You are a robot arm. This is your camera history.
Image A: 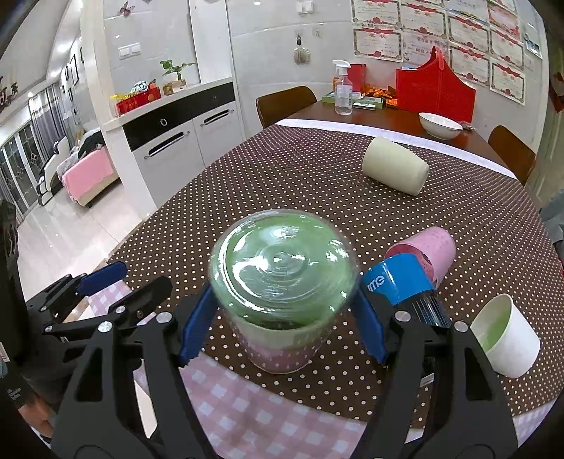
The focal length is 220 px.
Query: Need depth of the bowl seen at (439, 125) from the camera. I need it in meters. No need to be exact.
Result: 0.50 m.
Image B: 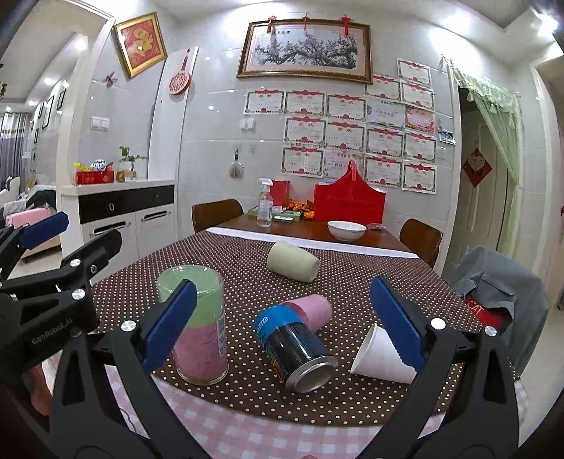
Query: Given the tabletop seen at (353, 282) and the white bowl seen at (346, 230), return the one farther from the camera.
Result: The white bowl.
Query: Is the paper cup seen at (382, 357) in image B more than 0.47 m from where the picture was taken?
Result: No.
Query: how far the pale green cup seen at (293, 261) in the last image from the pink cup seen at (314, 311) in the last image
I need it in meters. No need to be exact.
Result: 0.19 m.
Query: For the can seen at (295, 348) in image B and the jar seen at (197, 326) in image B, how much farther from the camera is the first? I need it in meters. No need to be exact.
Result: 0.03 m.
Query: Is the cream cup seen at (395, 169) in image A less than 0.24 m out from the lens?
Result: No.
